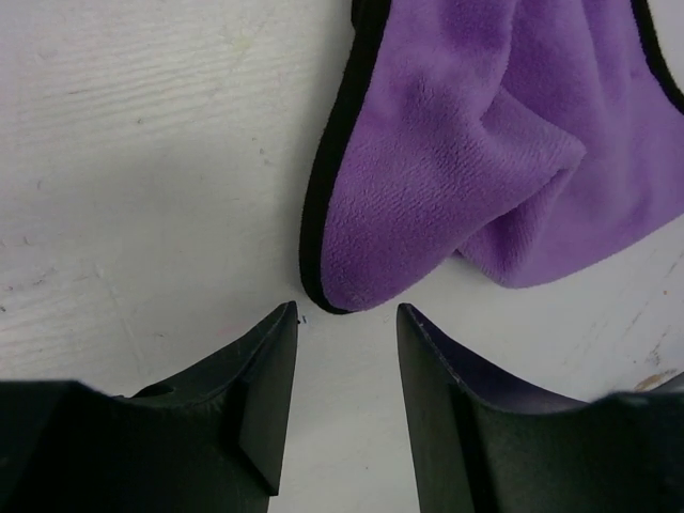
Q: Pixel (447, 462) — depth in inches? A rough figure will do. Just the number.
A: 3
Q: Is the purple towel at pixel (460, 160) less than 11 inches out from the lens?
A: Yes
Q: how far away is pixel (52, 65) from the camera in this shot
(in inches) A rough figure will do. Just the number.
A: 5
Q: Of pixel (620, 159) and pixel (211, 484), is the latter farther from the camera?
A: No
Q: Camera-to-pixel (638, 70) range in inches? A rough figure will do. Just the number.
A: 9
Q: How far does pixel (93, 83) lie from the point of view of this shot in inches? A rough figure will do. Just the number.
A: 6
